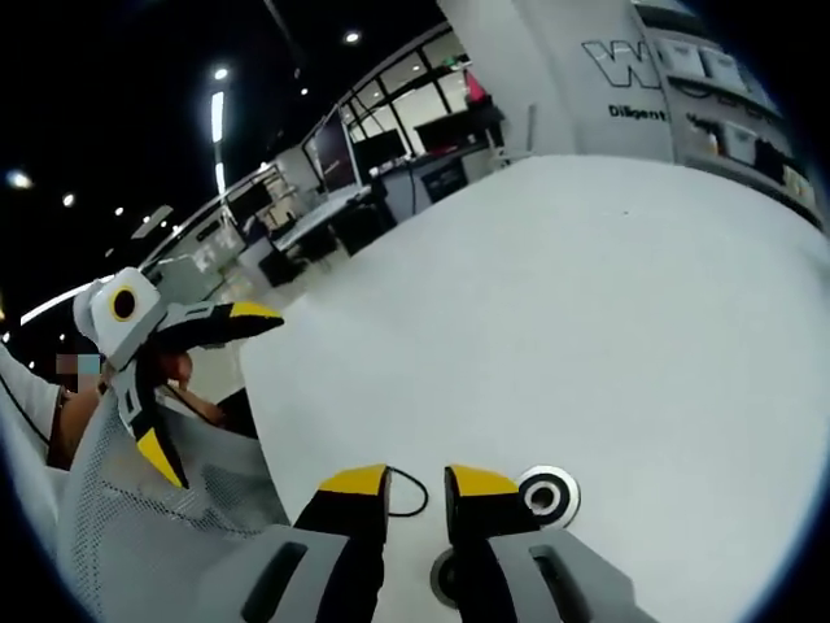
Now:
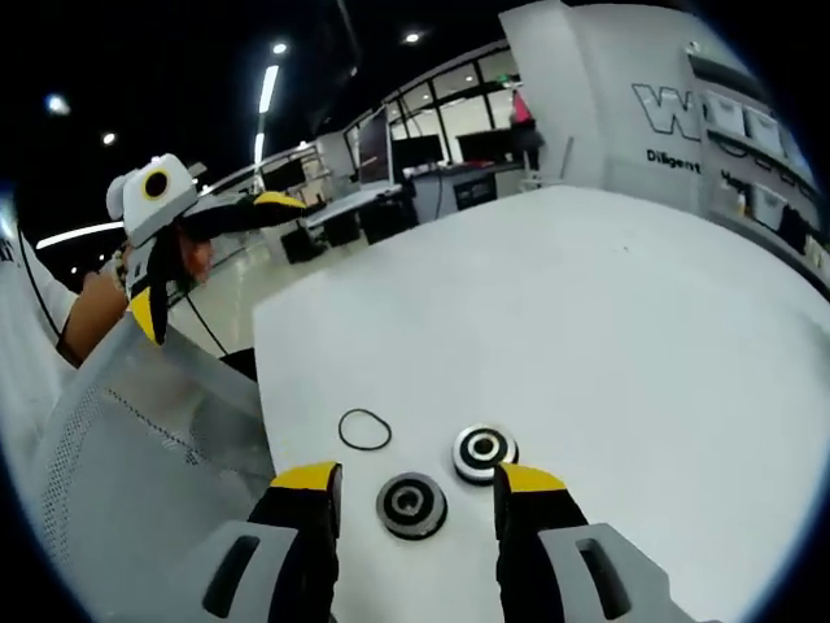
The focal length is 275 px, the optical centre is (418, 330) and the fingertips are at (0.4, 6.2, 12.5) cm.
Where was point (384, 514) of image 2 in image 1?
[439, 591]
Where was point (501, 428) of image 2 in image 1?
[556, 470]
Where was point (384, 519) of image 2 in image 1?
[439, 595]
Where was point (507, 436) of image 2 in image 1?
[566, 478]
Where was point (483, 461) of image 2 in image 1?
[545, 515]
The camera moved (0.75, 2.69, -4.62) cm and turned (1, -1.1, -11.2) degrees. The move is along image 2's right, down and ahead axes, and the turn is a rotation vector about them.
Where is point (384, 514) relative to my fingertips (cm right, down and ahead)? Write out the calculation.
Same point in image 1: (439, 591)
Lens distortion: too large to triangulate
Depth by eye ≈ 13.6 cm
Right of the camera ≈ -2.0 cm
Down from the camera ≈ 11.0 cm
Offset = (right, down, depth) - fingertips = (-2.0, 11.0, 13.6) - (0.4, 6.2, 12.5) = (-2.4, 4.8, 1.1) cm
Between the fingers? no
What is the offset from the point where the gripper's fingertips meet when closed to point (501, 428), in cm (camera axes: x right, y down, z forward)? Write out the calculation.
Same point in image 1: (556, 470)
Lens distortion: too large to triangulate
Depth by eye ≈ 16.7 cm
Right of the camera ≈ 5.5 cm
Down from the camera ≈ 6.5 cm
Offset = (right, down, depth) - fingertips = (5.5, 6.5, 16.7) - (0.4, 6.2, 12.5) = (5.1, 0.3, 4.2) cm
Between the fingers? no
